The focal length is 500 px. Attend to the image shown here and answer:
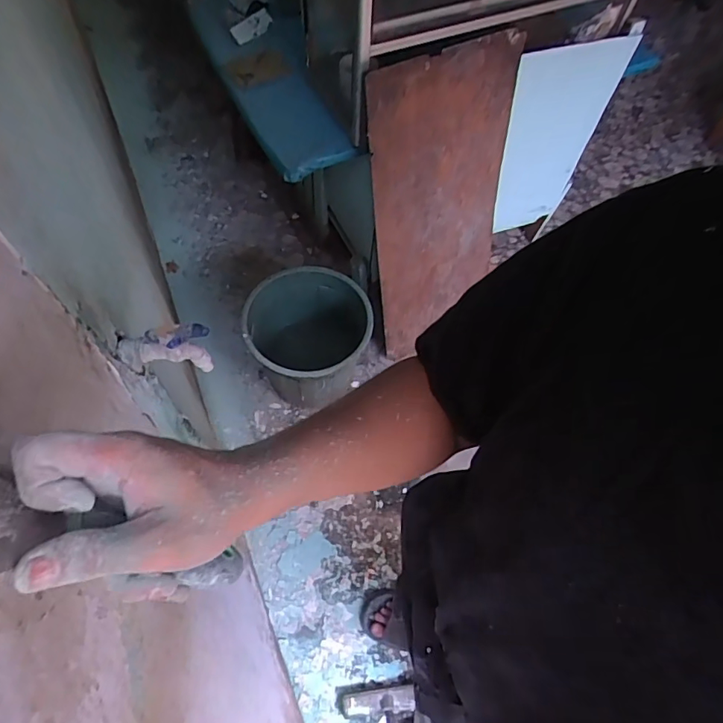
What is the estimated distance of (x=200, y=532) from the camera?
244 mm

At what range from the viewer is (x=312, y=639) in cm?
131.3

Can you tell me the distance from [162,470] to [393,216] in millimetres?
1123

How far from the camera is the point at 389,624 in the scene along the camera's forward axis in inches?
51.10

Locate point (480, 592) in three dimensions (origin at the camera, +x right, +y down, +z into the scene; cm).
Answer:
(8.6, 16.8, 36.2)

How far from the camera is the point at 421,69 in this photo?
1.039 meters

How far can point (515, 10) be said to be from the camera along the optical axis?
41.97 inches

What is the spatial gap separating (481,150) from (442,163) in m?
0.124

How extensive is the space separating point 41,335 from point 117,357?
193mm

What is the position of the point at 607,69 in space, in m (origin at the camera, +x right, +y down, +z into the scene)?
(0.654, -0.774, 1.324)

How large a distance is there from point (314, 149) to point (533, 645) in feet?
3.598

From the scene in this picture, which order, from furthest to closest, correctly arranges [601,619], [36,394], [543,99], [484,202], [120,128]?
[120,128]
[484,202]
[543,99]
[36,394]
[601,619]

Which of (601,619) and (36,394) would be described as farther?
(36,394)

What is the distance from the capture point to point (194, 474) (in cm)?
24.8

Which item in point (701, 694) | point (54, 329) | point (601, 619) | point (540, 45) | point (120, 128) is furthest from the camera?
point (120, 128)

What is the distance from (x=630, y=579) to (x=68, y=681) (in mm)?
288

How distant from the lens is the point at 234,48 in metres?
1.404

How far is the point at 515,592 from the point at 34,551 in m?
0.260

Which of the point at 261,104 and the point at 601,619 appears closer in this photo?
the point at 601,619

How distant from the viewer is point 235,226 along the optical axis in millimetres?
1951

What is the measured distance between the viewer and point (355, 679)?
1300mm

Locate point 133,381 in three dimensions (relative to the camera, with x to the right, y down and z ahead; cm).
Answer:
(-28.9, 2.6, 63.3)

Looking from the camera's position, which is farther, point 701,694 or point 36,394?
point 36,394
